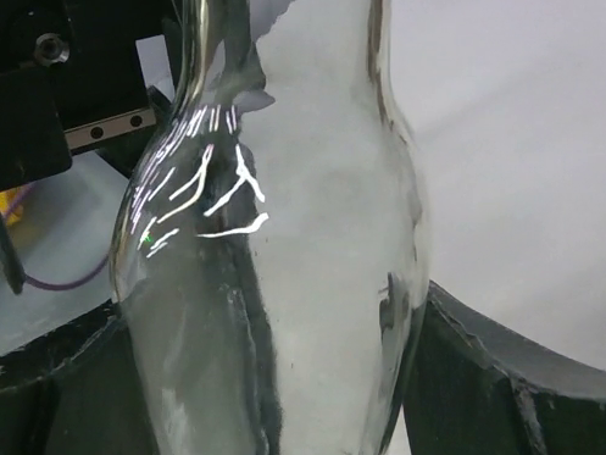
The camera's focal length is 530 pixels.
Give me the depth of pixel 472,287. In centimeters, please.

Estimated at 36.6cm.

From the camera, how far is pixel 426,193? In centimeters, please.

I'd say 43.3cm.

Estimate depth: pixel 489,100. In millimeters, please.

453mm.

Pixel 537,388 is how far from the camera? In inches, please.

Its depth is about 2.6in.

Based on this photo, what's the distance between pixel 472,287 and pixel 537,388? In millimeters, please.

Somewhere around 314mm.

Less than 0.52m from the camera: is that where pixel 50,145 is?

yep

